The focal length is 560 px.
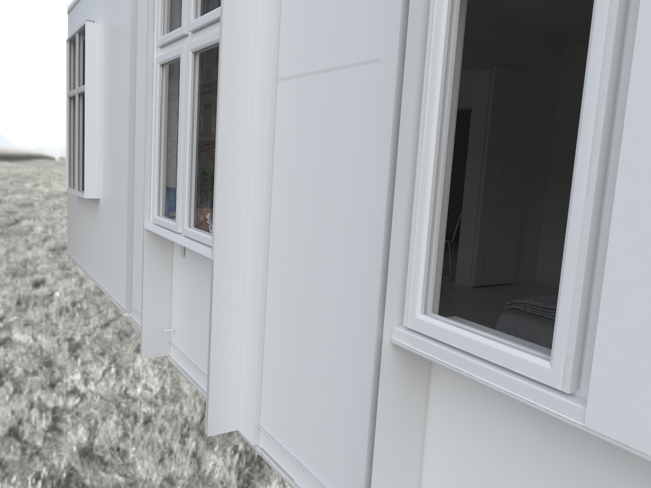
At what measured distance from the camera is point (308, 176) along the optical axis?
205cm

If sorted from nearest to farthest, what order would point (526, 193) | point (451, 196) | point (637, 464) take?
point (637, 464), point (526, 193), point (451, 196)

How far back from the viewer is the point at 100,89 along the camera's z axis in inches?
196

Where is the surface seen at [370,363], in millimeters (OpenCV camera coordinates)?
(142, 381, 1762)

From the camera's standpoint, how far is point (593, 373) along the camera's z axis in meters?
0.98

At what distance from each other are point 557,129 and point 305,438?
5.57 m

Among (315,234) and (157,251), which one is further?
(157,251)

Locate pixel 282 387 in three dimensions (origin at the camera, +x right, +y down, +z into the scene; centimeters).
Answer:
(-17, 58, 225)

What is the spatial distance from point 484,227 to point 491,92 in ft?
4.63

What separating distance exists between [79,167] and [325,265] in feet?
14.1

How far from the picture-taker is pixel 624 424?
0.93 m

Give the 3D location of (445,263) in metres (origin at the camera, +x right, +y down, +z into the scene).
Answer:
(1.64, 0.29, 7.71)

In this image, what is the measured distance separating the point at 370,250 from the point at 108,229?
3693mm

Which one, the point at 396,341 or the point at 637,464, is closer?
the point at 637,464

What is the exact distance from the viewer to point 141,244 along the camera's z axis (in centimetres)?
397

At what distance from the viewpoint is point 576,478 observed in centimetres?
118

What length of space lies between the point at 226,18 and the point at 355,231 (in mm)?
1084

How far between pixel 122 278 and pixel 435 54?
3.73m

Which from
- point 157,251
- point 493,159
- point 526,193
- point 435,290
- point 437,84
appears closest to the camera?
point 437,84

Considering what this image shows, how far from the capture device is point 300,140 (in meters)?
2.10

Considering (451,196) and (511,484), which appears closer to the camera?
(511,484)

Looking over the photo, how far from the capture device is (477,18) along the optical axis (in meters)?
5.57

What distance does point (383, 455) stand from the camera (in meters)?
1.49
